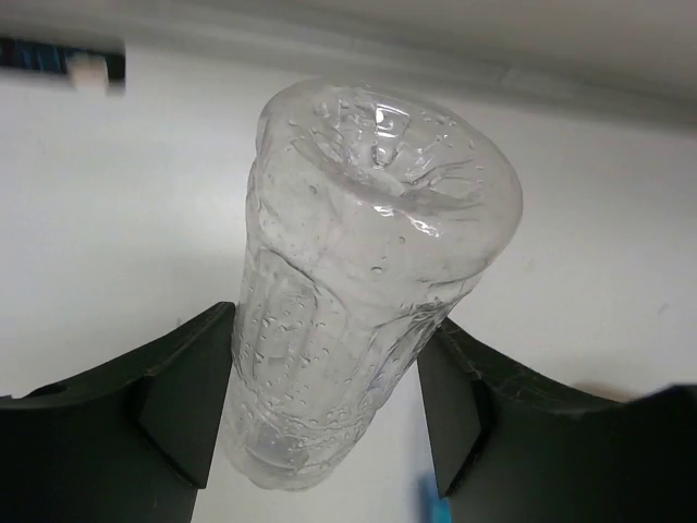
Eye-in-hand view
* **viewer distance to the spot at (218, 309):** 13.6 centimeters
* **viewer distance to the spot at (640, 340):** 51.0 centimeters
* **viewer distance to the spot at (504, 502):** 7.3 centimeters
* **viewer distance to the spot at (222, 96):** 35.9 centimeters
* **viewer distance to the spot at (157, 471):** 8.6 centimeters
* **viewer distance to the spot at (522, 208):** 44.3 centimeters
